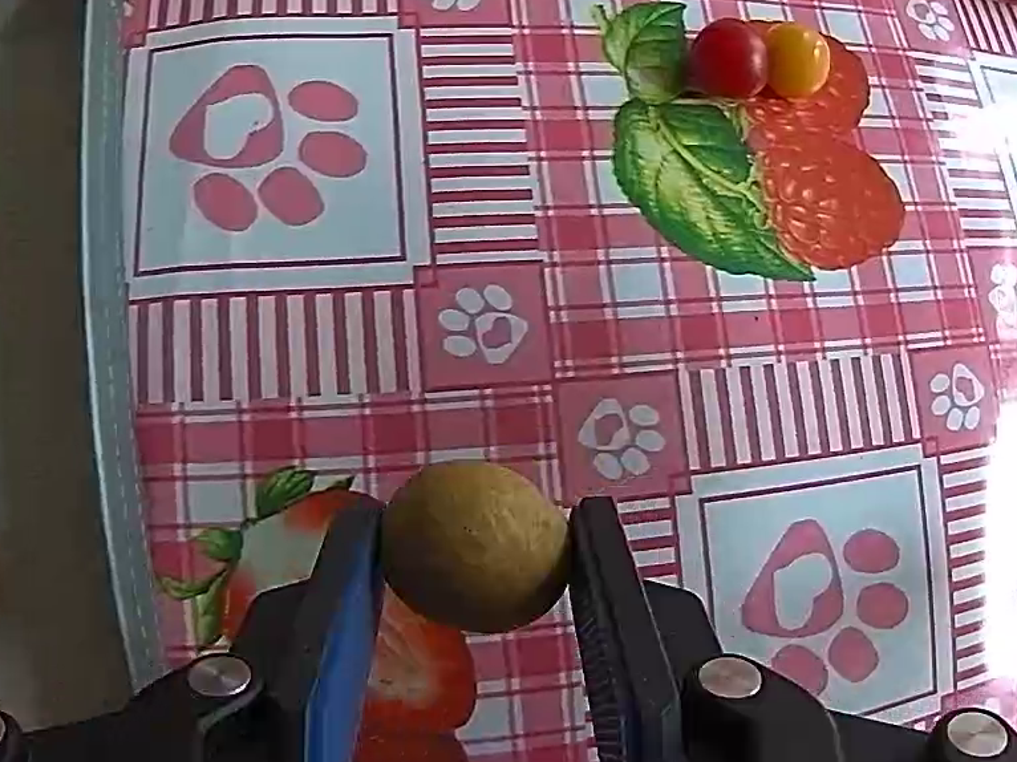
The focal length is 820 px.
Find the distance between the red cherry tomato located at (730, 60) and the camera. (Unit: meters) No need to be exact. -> 0.20 meters.
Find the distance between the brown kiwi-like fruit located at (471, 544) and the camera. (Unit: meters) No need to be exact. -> 0.10 meters.
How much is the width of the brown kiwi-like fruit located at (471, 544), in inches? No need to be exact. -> 1 inch.
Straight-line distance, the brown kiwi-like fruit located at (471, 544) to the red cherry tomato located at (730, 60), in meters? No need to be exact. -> 0.15 meters.
